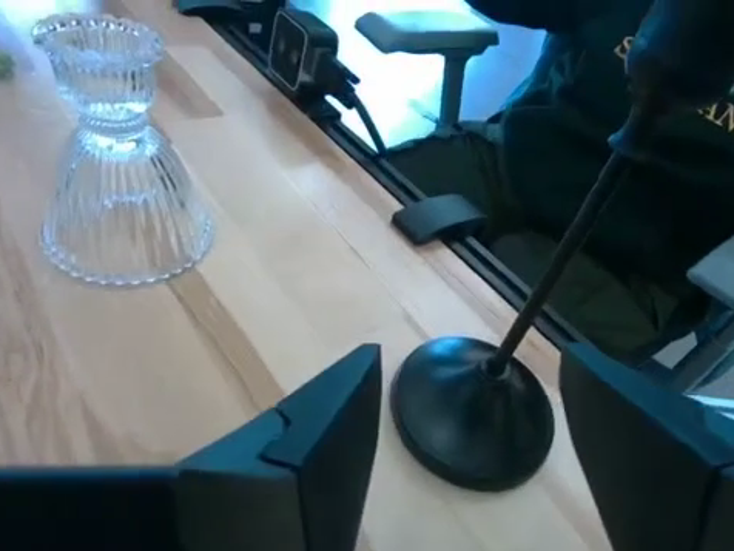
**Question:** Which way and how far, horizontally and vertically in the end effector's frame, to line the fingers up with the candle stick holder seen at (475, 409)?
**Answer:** 8 mm to the right and 60 mm down

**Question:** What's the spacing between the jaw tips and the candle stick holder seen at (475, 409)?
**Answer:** 96 mm

